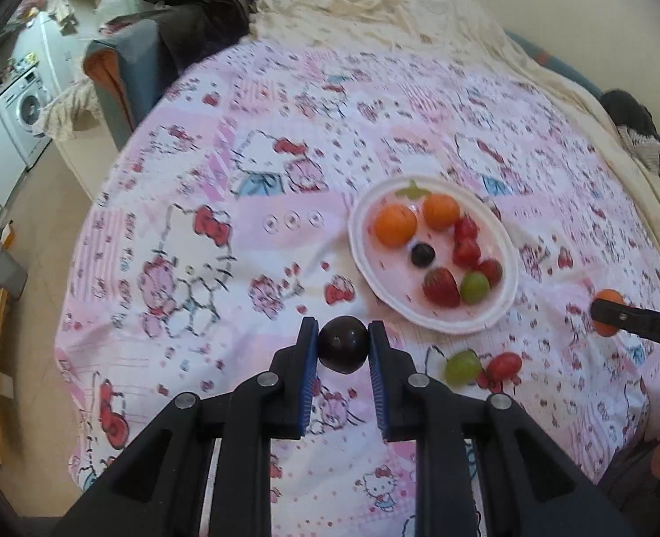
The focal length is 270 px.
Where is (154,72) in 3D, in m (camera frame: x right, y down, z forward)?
(-0.320, -0.342, 0.317)

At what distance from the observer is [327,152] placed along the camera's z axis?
0.331 m

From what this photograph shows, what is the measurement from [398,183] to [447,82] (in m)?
0.440

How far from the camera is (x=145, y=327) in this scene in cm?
19.9

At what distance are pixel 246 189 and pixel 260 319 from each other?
141 mm

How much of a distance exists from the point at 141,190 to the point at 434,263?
33.7cm

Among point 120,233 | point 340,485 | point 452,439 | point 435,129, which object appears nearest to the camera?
point 452,439

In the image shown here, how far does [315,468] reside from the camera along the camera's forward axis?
0.167 metres

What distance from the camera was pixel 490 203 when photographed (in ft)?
0.990

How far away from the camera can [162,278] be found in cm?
22.6

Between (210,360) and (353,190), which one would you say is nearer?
(210,360)

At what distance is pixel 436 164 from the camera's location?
1.135 ft

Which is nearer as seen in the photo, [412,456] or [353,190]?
[412,456]

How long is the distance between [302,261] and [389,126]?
28.5cm

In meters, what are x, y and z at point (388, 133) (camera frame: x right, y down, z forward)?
(0.090, -0.209, 0.382)

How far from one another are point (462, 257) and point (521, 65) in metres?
1.128

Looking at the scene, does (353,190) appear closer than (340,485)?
No

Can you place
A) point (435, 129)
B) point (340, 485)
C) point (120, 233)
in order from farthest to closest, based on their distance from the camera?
1. point (435, 129)
2. point (120, 233)
3. point (340, 485)

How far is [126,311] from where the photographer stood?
204 millimetres

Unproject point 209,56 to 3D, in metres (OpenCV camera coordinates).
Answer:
(-0.405, -0.683, 0.631)

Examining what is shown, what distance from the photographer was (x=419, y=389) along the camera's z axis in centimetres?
7.3

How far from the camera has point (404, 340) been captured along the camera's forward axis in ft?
0.747

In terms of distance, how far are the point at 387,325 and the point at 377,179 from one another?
7.00 inches
